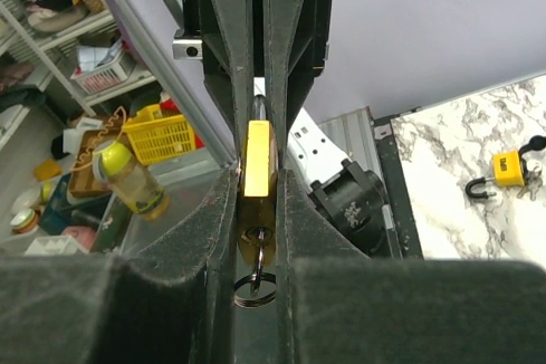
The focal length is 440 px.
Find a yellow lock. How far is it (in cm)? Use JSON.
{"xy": [507, 163], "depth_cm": 59.0}
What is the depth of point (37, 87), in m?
2.39
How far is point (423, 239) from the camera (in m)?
0.59
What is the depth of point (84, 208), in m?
2.05
